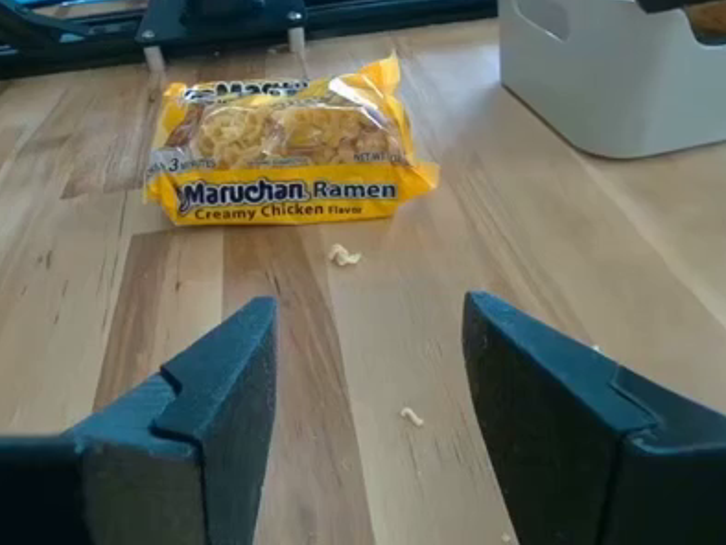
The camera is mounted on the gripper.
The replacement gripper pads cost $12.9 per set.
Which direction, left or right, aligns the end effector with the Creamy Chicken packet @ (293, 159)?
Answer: left
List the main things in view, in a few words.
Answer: Ramen packet, noodle bits, white bin, gripper jaws
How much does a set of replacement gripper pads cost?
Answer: $12.9 per set
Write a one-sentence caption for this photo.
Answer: A robot gripper faces a yellow packet of ramen with a few stray crumbs on the tabletop.
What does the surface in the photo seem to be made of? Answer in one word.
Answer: Wood
